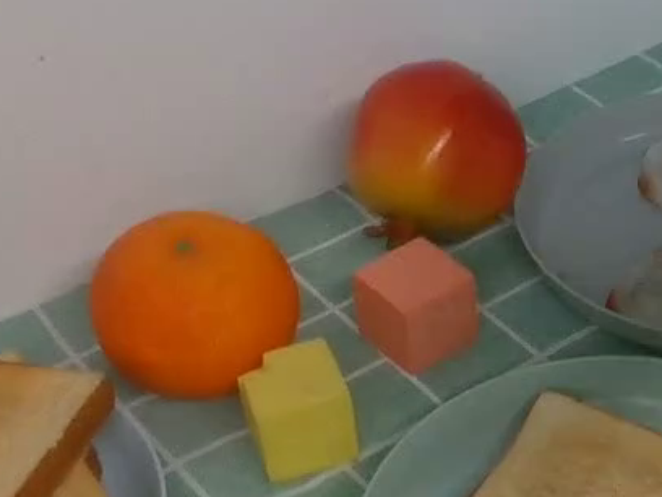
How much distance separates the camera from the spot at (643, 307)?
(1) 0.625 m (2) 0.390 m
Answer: 1
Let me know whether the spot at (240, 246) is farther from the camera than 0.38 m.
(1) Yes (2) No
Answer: 1
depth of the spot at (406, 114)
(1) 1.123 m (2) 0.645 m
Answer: 2
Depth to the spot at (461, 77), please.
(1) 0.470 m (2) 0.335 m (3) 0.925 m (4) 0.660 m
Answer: 4
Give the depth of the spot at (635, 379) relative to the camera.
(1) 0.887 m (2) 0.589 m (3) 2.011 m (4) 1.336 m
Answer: 2
